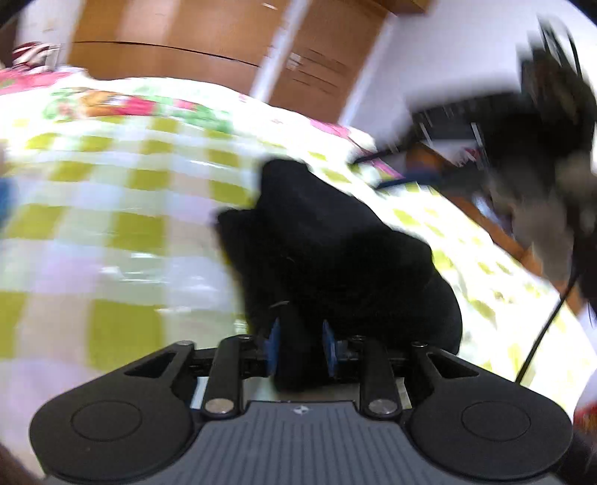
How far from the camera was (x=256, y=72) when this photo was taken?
1.871m

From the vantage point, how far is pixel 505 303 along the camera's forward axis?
0.395 metres

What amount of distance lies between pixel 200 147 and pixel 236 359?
1.454ft

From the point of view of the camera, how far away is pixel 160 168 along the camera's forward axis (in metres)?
0.333

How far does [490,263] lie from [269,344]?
0.672 m

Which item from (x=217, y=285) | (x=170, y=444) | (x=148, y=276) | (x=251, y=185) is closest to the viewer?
(x=170, y=444)

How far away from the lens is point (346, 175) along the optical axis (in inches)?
22.47

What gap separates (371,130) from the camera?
8.496 ft

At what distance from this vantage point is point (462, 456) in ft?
0.128

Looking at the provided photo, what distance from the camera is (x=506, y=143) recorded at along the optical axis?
129 mm

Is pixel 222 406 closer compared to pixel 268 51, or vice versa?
pixel 222 406

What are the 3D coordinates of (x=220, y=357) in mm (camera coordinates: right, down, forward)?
(-26, 32, 85)

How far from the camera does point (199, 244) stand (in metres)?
0.253

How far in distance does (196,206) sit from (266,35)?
2.203 m

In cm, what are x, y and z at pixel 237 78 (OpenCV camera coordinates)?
(-51.2, -146.1, 184.5)

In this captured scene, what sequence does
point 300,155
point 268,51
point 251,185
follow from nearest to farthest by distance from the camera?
point 251,185, point 300,155, point 268,51

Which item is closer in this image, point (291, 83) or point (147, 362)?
point (147, 362)

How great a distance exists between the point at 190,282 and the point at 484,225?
1.325 meters

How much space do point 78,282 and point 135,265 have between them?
0.170 ft

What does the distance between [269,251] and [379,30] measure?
11.292ft

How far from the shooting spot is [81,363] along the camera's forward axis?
0.382ft

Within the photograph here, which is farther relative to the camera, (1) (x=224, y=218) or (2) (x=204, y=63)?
(2) (x=204, y=63)

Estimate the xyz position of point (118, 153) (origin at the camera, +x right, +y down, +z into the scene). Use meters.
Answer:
(-0.266, -0.156, 0.322)
